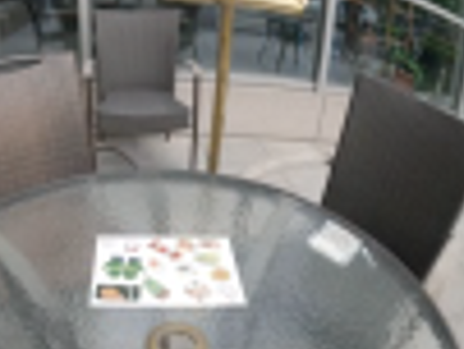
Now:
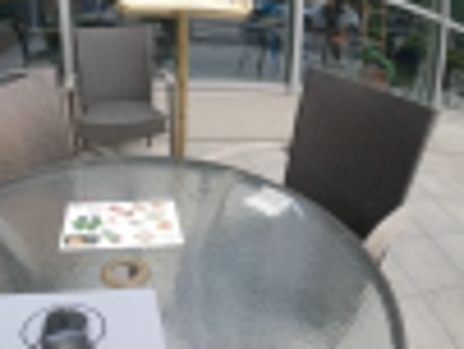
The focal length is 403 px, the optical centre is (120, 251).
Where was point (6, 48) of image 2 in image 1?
[19, 27]
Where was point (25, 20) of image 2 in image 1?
[39, 0]
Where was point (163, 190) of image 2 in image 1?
[213, 221]
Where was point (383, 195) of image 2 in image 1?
[434, 223]
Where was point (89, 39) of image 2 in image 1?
[108, 22]
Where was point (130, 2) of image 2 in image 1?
out of view
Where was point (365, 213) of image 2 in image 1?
[409, 240]
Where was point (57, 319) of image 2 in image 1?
out of view
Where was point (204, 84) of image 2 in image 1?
[227, 77]
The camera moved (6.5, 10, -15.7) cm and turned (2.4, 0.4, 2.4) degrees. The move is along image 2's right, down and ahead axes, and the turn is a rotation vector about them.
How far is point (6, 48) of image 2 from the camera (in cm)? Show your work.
In image 1: (19, 27)
Lens distortion: too large to triangulate
Estimated depth ≈ 276.3 cm
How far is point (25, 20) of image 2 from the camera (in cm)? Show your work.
In image 1: (39, 0)
Lens distortion: too large to triangulate
Estimated depth ≈ 263.6 cm
